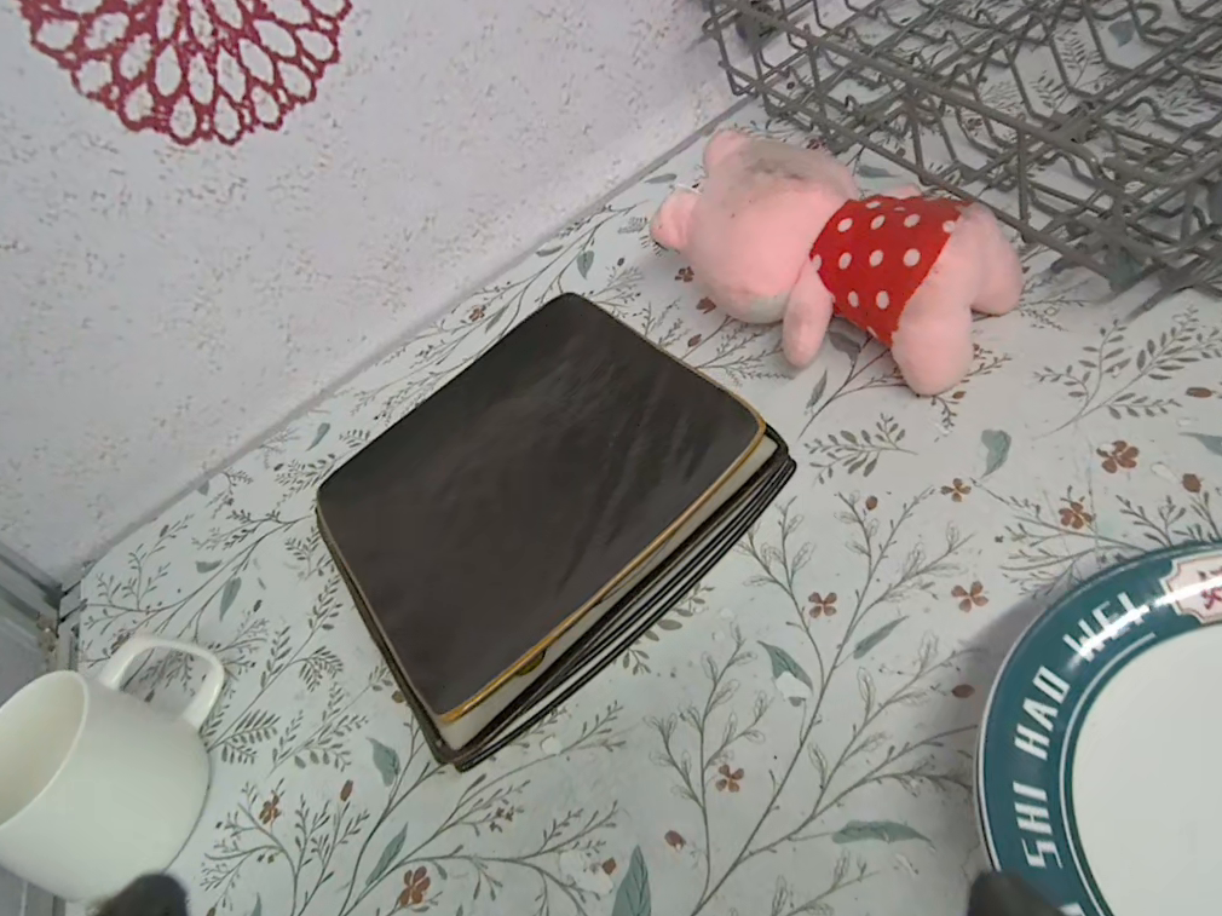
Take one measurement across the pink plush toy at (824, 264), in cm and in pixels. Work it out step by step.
Physical size ≈ 19.1 cm
Endpoints: (659, 209), (971, 314)
Size in pixels = √((971 − 659)² + (314 − 209)²) = 329 px
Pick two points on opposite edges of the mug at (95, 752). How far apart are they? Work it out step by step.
Physical size ≈ 11.3 cm
Endpoints: (8, 700), (199, 814)
Size in pixels = √((199 − 8)² + (814 − 700)²) = 222 px
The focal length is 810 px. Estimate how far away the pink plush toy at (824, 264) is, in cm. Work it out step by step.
Distance = focal length × physical size ÷ size in pixels = 810 × 19.1 ÷ 329 = 47.0 cm
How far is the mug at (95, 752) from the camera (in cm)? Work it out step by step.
Distance = focal length × physical size ÷ size in pixels = 810 × 11.3 ÷ 222 = 41.2 cm
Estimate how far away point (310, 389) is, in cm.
70.3
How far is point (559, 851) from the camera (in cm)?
35.7
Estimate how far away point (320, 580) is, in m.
0.529
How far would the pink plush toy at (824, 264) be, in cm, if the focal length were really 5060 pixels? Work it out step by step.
Distance = focal length × physical size ÷ size in pixels = 5060 × 19.1 ÷ 329 = 293.8 cm
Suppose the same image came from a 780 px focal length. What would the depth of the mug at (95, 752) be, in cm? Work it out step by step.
Distance = focal length × physical size ÷ size in pixels = 780 × 11.3 ÷ 222 = 39.7 cm
